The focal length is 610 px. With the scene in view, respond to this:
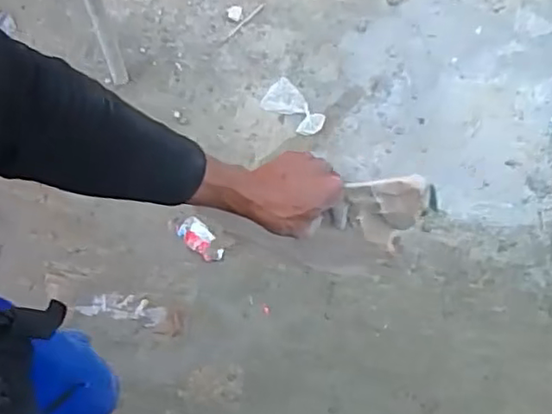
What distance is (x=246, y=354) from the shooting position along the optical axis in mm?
1529

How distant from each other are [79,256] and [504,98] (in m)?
1.352

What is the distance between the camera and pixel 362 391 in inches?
58.33

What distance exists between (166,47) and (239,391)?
42.57 inches

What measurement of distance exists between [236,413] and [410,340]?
0.481 m

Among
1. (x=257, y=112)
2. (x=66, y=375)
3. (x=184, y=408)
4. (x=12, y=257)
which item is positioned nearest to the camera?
(x=66, y=375)

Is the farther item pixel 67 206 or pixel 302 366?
pixel 67 206

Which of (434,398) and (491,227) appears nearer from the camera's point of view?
(434,398)

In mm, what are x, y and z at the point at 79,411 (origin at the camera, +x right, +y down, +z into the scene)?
(-235, 243, 691)

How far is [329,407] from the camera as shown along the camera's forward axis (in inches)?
57.69

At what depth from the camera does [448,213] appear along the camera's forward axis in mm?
1723

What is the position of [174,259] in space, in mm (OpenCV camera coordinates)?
(-277, 146, 1639)

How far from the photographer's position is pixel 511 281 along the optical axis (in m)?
1.645

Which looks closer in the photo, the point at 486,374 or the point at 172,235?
the point at 486,374

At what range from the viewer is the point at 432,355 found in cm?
152.1

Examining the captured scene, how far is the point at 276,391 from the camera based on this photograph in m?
1.487

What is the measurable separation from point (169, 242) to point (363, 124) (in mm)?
683

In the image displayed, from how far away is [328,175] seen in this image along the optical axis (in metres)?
0.658

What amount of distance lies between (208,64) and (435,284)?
36.99 inches

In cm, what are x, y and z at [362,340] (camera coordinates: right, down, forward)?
(22.2, 34.4, 154.1)

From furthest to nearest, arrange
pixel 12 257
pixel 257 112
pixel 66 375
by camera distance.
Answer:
1. pixel 257 112
2. pixel 12 257
3. pixel 66 375

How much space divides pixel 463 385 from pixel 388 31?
1.128 metres

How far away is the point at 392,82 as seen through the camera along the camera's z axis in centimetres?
193.7
